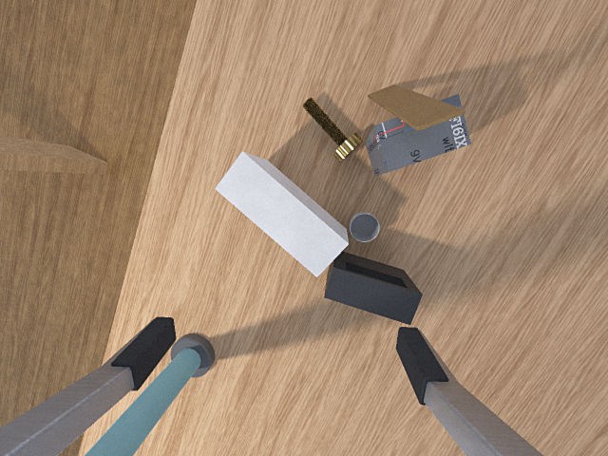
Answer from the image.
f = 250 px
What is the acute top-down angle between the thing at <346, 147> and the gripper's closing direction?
approximately 46°
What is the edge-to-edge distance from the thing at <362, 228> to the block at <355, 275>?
approximately 35 millimeters
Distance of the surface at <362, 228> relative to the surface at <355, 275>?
approximately 112 millimeters
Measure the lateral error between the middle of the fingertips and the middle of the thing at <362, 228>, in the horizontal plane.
approximately 64 millimeters
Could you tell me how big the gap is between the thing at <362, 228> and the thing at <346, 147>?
approximately 87 millimeters
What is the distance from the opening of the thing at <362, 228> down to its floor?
approximately 40 millimeters
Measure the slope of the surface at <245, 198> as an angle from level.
approximately 0°
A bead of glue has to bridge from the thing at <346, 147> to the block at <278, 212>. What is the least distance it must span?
approximately 76 millimeters
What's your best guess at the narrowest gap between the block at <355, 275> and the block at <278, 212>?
approximately 9 millimeters
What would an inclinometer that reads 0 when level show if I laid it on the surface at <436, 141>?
approximately 0°
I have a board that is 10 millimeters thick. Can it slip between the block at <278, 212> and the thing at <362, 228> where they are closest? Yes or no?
no
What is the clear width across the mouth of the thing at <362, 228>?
approximately 43 millimeters
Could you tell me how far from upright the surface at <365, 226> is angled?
approximately 89°
